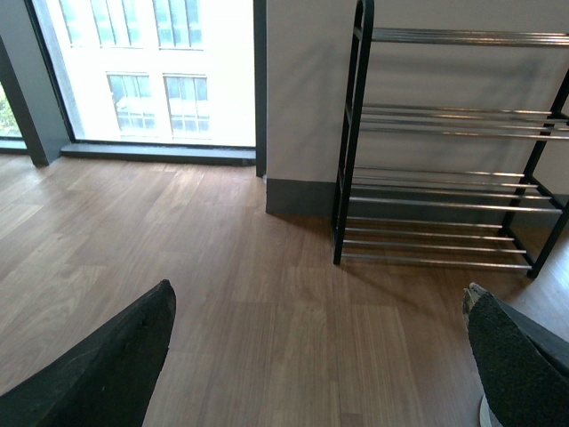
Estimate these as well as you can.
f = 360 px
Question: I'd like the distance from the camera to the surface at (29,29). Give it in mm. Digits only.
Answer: 1299

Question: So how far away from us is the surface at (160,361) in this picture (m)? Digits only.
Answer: 0.090

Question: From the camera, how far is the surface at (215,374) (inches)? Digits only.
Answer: 24.5

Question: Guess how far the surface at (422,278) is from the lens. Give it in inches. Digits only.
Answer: 33.2

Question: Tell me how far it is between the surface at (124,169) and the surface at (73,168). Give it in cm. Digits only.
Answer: 19.4

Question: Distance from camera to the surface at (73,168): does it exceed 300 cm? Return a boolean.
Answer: false

